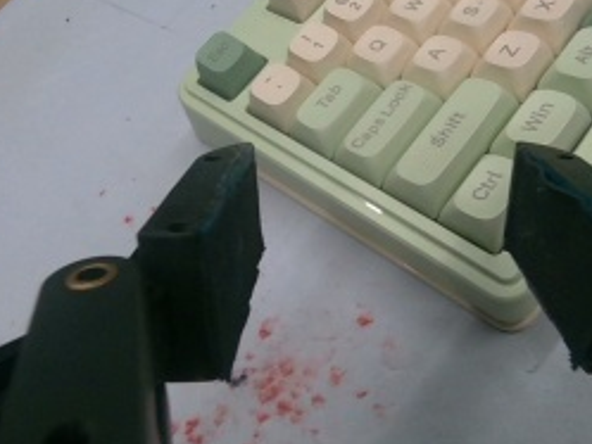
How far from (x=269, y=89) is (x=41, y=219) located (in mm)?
131

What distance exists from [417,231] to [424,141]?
0.96 inches

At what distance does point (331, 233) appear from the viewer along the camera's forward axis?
0.560 feet

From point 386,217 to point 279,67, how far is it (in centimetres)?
6.2

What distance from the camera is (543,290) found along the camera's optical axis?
9.0 cm

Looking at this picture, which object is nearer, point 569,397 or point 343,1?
point 569,397

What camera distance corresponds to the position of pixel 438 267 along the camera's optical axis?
130mm

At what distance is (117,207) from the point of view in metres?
0.22

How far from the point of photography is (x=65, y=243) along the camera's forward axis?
0.730ft

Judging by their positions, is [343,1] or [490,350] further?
[343,1]

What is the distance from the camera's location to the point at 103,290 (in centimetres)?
7.6

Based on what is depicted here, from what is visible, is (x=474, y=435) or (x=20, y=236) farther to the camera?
(x=20, y=236)

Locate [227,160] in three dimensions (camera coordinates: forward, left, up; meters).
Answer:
(0.102, 0.013, 0.012)

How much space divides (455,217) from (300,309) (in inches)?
2.37

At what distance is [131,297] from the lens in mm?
74

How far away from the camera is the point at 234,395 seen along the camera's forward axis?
0.519ft

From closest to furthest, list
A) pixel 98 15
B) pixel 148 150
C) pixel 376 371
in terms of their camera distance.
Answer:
pixel 376 371 < pixel 148 150 < pixel 98 15

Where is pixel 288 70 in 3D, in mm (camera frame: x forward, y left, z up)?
(163, 2, 48)

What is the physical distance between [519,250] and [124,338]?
0.07m

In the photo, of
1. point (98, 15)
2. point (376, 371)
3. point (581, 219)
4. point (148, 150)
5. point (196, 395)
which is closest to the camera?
point (581, 219)

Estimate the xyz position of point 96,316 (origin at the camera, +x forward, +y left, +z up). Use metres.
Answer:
(0.071, 0.026, -0.012)

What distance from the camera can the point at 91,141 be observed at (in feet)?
0.82

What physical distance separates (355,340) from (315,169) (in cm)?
5.2
